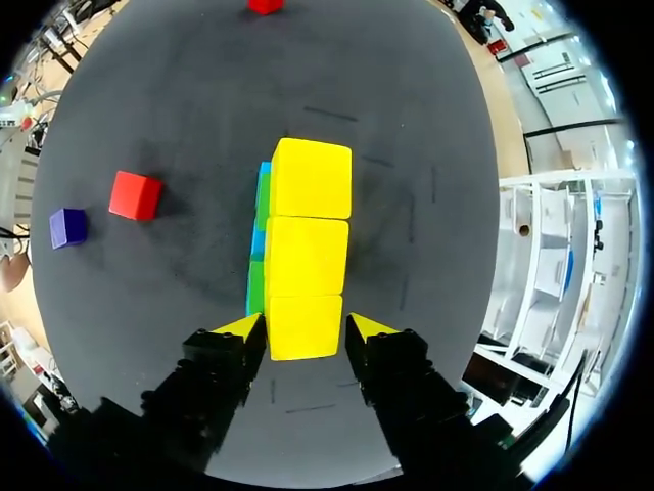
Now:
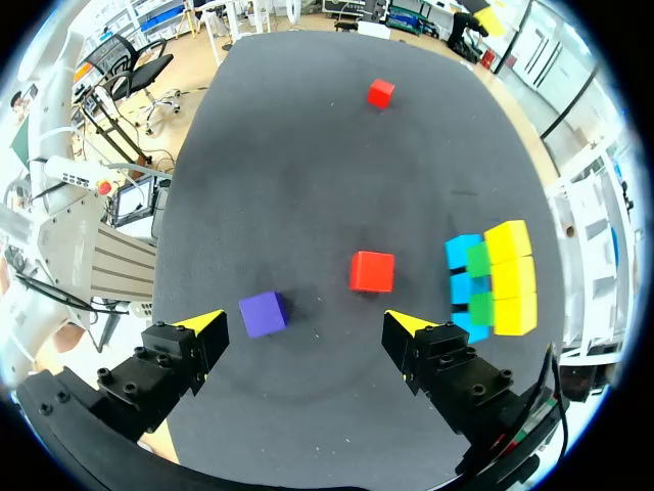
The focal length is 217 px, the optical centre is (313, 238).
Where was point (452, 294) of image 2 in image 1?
[251, 243]
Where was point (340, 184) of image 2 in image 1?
[156, 97]
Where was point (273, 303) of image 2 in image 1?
[62, 219]
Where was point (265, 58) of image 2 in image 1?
out of view
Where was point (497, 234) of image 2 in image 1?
[281, 164]
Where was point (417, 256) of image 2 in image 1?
[208, 182]
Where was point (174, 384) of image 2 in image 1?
on the gripper
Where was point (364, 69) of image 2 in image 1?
out of view
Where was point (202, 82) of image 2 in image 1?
out of view
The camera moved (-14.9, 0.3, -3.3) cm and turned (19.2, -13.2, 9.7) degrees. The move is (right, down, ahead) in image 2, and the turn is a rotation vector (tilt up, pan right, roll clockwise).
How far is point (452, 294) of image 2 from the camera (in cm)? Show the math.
Match in image 1: (251, 243)
Lens distortion: too large to triangulate
Depth ≈ 18.6 cm
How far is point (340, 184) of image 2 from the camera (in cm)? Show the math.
Match in image 1: (156, 97)
Lens distortion: too large to triangulate
Depth ≈ 21.8 cm
